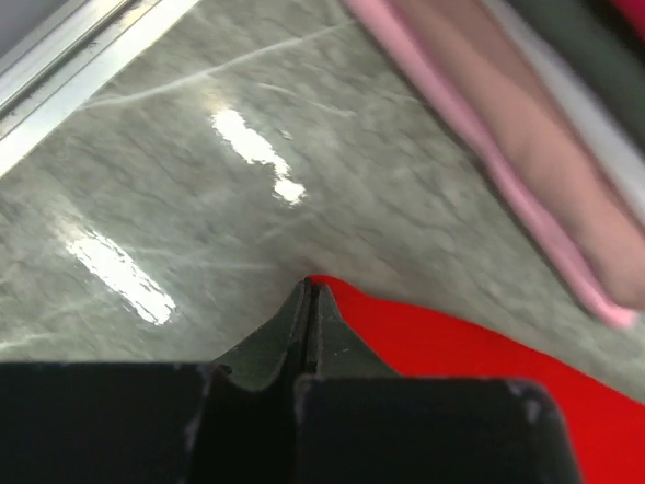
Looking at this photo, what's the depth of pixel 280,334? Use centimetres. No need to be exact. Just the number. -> 10
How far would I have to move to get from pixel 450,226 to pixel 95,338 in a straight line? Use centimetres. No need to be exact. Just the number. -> 18
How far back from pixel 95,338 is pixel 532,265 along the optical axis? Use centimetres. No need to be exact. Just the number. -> 4
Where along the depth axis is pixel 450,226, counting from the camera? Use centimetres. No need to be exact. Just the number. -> 22
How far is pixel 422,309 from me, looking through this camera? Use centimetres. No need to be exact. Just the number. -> 22
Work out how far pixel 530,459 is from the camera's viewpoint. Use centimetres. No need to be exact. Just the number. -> 3
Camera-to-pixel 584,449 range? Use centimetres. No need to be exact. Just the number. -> 25
